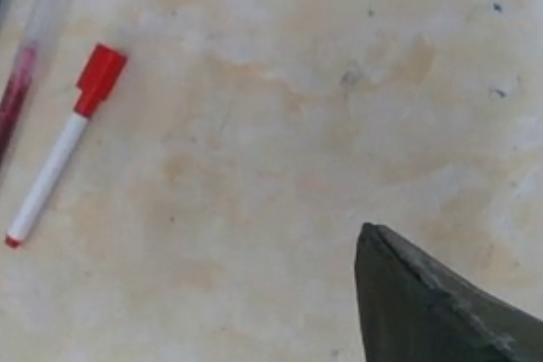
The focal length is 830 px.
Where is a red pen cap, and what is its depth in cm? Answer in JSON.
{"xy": [101, 73], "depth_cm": 38.0}
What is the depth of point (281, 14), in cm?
36.0
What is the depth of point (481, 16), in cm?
32.5
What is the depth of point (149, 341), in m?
0.36
